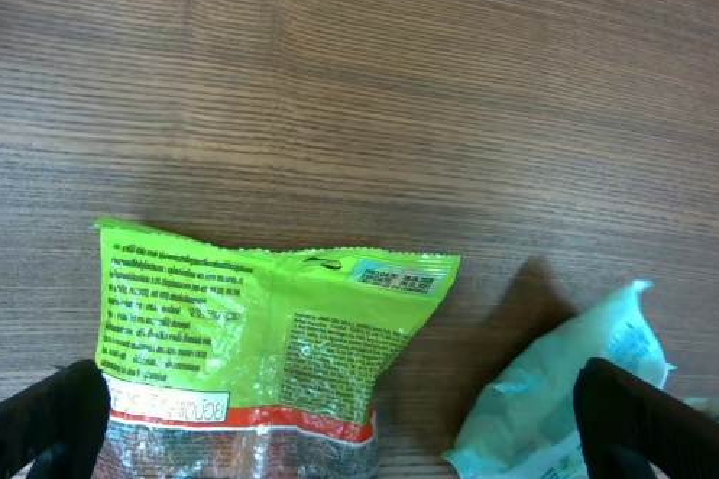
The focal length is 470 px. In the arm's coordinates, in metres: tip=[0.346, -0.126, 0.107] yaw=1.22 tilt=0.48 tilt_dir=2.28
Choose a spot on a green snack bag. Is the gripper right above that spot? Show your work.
Green snack bag: at (253, 336)
Spot straight below the gripper: (283, 296)
Gap right in the image: about -0.012 m
Gap up in the image: about -0.014 m
Image right, in the arm's axes = (cos(yaw), sin(yaw)) = (cos(1.22), sin(1.22)) = (0.344, 0.939)
Image up, in the arm's axes = (-sin(yaw), cos(yaw)) = (-0.939, 0.344)
Move = gap right * image right + gap up * image up = -0.012 * (0.344, 0.939) + (-0.014) * (-0.939, 0.344) = (0.009, -0.016) m
New position = tip + move = (0.346, -0.126) + (0.009, -0.016) = (0.355, -0.142) m
Distance to move = sqrt(0.009^2 + (-0.016)^2) = 0.018 m
Lined up (within 0.02 m)? 0.018 < 0.02, so yes
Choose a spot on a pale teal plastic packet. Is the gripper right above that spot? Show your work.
Pale teal plastic packet: at (518, 442)
Spot straight below the gripper: (283, 296)
Gap right in the image: about 0.107 m
Gap up in the image: about -0.072 m
Image right, in the arm's axes = (cos(yaw), sin(yaw)) = (cos(1.22), sin(1.22)) = (0.344, 0.939)
Image up, in the arm's axes = (-sin(yaw), cos(yaw)) = (-0.939, 0.344)
Move = gap right * image right + gap up * image up = 0.107 * (0.344, 0.939) + (-0.072) * (-0.939, 0.344) = (0.104, 0.076) m
New position = tip + move = (0.346, -0.126) + (0.104, 0.076) = (0.450, -0.050) m
Distance to move = sqrt(0.104^2 + 0.076^2) = 0.129 m
Lined up (within 0.02 m)? 0.129 >= 0.02, so no
